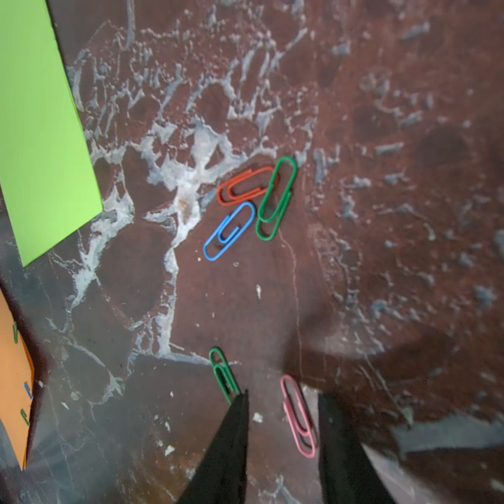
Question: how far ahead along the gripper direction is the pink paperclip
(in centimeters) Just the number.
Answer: 0.6

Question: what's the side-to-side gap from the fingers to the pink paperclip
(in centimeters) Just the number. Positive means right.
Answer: 0.6

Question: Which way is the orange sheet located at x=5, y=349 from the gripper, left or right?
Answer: left

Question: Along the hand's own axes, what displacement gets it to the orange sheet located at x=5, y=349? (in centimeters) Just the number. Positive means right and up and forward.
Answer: (-29.7, -13.7, 16.0)

